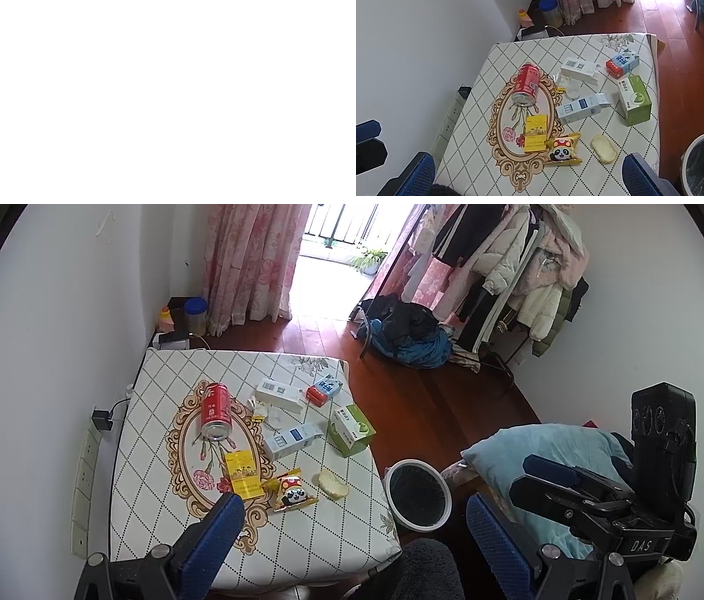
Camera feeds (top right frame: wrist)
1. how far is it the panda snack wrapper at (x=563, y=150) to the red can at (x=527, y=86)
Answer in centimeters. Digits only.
20.8
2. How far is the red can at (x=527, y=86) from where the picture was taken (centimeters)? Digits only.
59.0
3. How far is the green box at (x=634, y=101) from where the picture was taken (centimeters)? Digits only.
43.6
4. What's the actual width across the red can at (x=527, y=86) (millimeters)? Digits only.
63
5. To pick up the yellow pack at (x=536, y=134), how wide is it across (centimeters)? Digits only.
5.7
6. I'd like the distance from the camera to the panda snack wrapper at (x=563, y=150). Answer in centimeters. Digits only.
45.2
